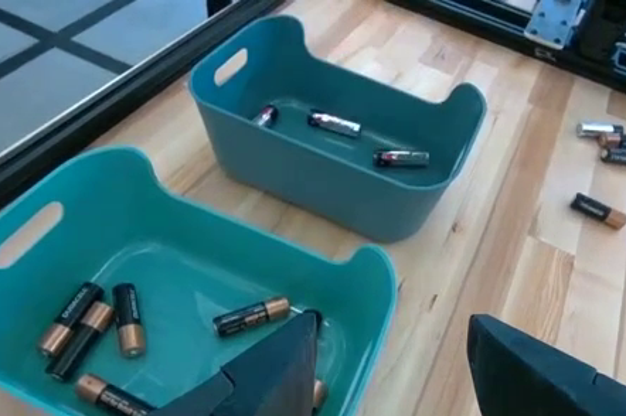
Quick one: lateral offset from the jaws to the battery @ (319, 119)?
Options: right: 0.04 metres | left: 0.04 metres
Answer: left: 0.04 metres
how far do the fingers have to go forward to get to the teal bin @ (303, 163)
Options: 0.22 metres | 0.41 metres | 0.12 metres
Answer: 0.22 metres
How far must the end effector move forward until its tips are level with the battery @ (319, 119)?
Options: 0.69 metres | 0.35 metres | 1.40 metres
Answer: 0.35 metres
do i go right to grab the teal bin @ (303, 163)?
Options: No | Yes
Answer: No
